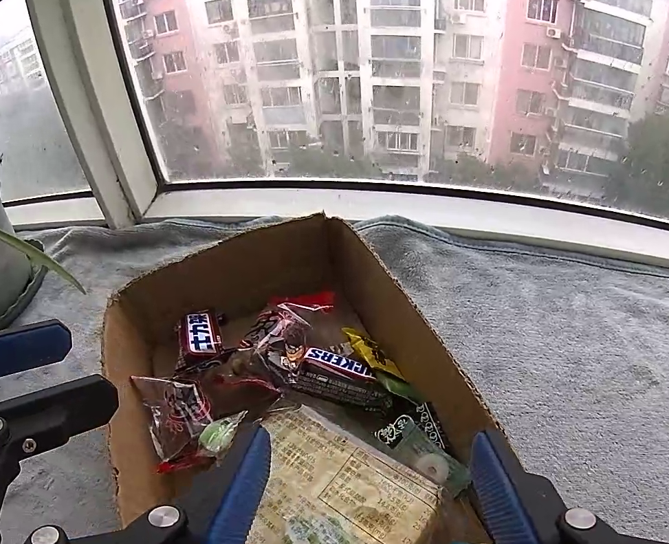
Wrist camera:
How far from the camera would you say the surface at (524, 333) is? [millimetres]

275 mm.

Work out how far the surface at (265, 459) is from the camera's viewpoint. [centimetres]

10.8 cm.

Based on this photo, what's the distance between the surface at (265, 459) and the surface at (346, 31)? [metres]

0.303 m.

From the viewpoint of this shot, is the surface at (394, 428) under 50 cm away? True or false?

True.

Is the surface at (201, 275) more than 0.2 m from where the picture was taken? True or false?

True.

